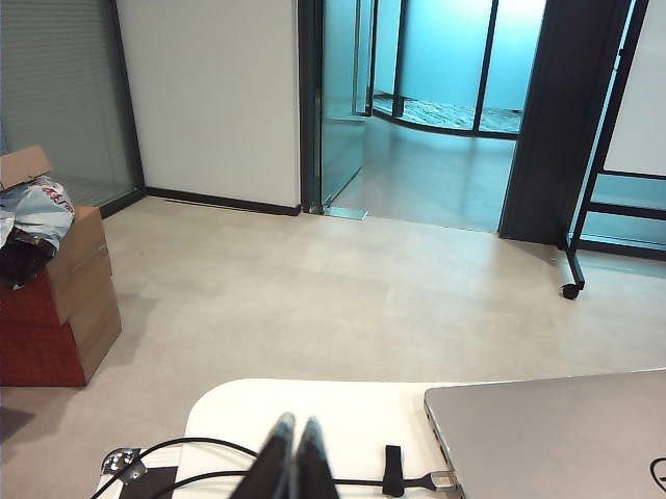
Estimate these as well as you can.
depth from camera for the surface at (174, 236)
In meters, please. The depth is 2.35 metres.
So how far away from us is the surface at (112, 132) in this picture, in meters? 2.54 metres.
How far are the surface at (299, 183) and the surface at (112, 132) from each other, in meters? Somewhere around 1.03 metres.
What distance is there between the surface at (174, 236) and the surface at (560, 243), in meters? Roughly 1.90 metres in a straight line.
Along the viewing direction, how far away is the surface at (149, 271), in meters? About 2.02 metres from the camera.
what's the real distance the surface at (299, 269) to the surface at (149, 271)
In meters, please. approx 0.64 metres
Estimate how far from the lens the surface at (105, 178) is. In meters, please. Its depth is about 2.54 metres.
